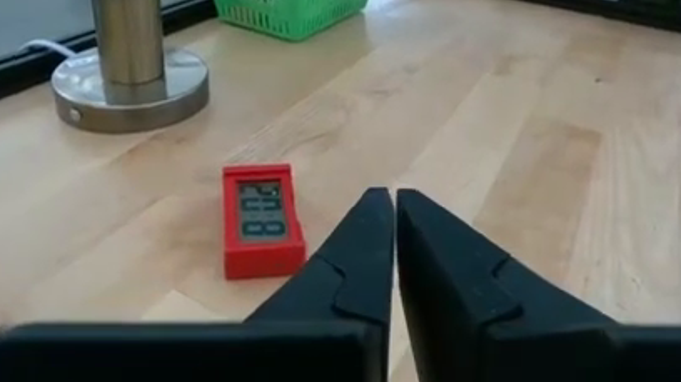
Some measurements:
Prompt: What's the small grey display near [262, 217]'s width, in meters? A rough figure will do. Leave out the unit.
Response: 0.02

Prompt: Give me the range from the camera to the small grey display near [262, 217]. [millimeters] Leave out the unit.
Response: 243

